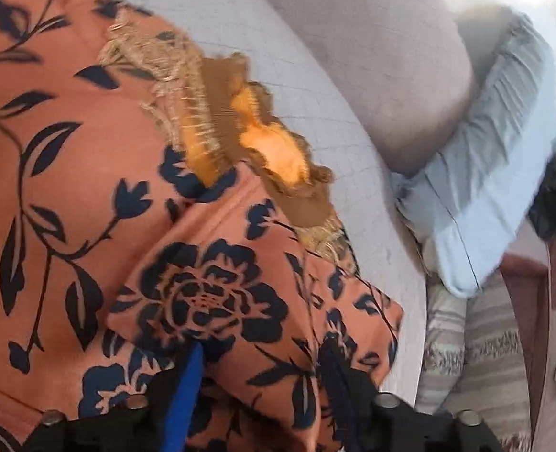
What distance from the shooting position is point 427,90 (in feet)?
1.23

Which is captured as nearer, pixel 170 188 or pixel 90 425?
pixel 90 425

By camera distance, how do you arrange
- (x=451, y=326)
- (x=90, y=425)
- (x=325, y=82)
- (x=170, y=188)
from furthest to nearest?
(x=451, y=326), (x=325, y=82), (x=170, y=188), (x=90, y=425)

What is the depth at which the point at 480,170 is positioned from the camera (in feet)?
1.14

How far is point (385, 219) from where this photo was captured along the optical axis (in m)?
0.41

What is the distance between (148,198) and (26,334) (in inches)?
3.28

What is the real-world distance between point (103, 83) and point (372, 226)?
1.101ft

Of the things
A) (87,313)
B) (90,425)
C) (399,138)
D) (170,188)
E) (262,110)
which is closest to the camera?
(90,425)

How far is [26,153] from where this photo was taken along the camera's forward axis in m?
0.09

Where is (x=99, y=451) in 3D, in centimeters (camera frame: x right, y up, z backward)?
(-4.9, -6.0, -5.1)

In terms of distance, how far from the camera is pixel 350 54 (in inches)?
13.98

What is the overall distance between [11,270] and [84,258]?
3.4 centimetres

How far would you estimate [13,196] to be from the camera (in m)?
0.08

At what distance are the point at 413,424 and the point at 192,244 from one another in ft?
0.38

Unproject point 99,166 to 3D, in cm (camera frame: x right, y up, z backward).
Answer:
(-7.8, 2.9, -11.2)

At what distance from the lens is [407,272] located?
46.8 centimetres

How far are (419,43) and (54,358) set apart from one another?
497mm

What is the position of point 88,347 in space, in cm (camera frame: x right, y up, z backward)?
(-8.0, -4.9, -9.6)

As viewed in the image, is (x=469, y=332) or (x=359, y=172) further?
(x=469, y=332)

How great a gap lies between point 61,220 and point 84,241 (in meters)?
0.01

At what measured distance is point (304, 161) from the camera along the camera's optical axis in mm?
238

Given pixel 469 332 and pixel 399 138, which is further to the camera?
pixel 469 332

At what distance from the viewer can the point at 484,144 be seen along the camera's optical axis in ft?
1.15
